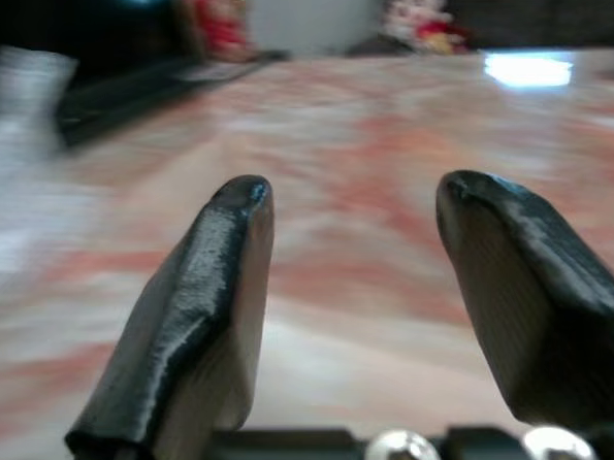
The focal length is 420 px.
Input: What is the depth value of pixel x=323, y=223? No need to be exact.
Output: approximately 330 mm
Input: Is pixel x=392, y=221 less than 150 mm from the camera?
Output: nope
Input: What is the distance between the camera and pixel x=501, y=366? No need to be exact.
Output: approximately 73 mm
